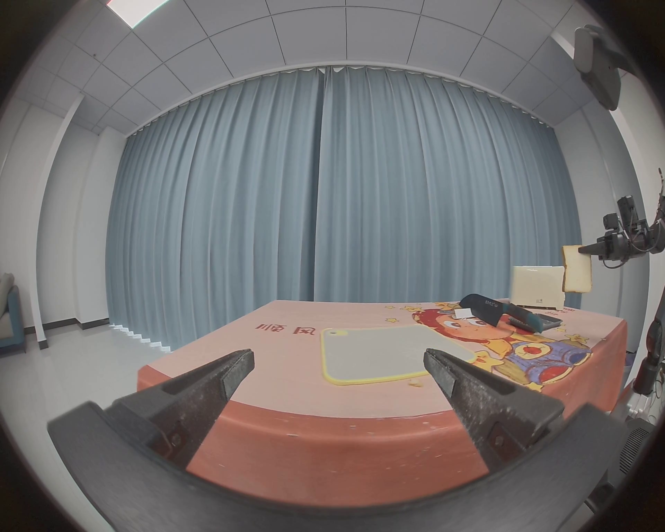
<question>Tell me the distance from the camera to the point at (x=277, y=372). Answer in a sentence.</question>
<answer>It's roughly 8.8 inches from the lens.</answer>
<question>What distance separates the point at (x=249, y=307) from the camera? Tell me briefly.</question>
<answer>Maybe 48.9 inches.</answer>
<question>From the point at (x=379, y=212), how far is the point at (x=277, y=372)? Tell me briefly.</question>
<answer>Straight line: 44.9 inches.</answer>
<question>Give the depth of the point at (x=382, y=200) relative to the camera. Tell me briefly.</question>
<answer>46.3 inches.</answer>
